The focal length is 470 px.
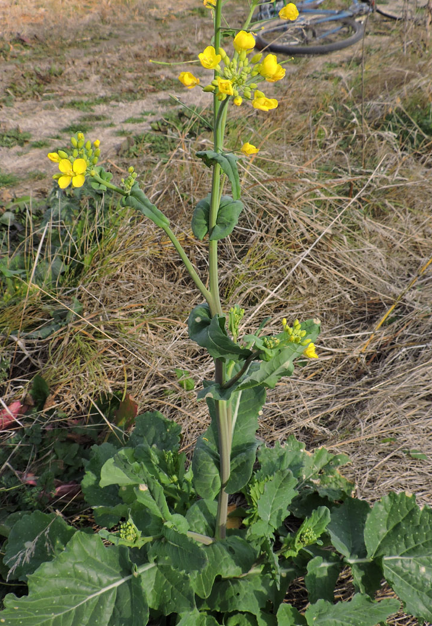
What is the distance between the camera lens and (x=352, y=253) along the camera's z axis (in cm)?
309

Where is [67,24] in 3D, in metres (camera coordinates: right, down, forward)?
(-2.87, -5.58, 8.87)

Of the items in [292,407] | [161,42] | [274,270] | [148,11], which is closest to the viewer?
[292,407]

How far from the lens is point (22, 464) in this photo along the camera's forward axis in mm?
2107

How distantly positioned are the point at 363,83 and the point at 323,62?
9.50ft

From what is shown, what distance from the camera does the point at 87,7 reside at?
1032 centimetres

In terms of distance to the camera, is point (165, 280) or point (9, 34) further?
point (9, 34)

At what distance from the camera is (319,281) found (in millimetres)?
2988

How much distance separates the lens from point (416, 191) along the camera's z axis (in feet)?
11.5

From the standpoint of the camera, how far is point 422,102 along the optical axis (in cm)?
427

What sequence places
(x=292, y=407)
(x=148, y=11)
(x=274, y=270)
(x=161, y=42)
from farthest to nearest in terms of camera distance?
(x=148, y=11) > (x=161, y=42) > (x=274, y=270) > (x=292, y=407)

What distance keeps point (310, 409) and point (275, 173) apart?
6.03 ft

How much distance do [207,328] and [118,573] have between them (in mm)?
858

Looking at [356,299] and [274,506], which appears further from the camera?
[356,299]

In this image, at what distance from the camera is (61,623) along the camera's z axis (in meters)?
1.35

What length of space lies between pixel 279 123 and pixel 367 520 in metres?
3.50

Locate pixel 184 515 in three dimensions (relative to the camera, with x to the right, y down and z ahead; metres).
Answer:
(-0.11, 0.69, 1.62)

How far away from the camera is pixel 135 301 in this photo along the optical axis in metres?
2.68

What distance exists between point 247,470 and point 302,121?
3.65 metres

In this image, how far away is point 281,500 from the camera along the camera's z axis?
5.12 feet

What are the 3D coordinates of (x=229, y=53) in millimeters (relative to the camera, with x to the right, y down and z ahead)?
(242, -4559, 8037)

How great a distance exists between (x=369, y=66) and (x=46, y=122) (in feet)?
12.1

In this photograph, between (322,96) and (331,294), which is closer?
(331,294)
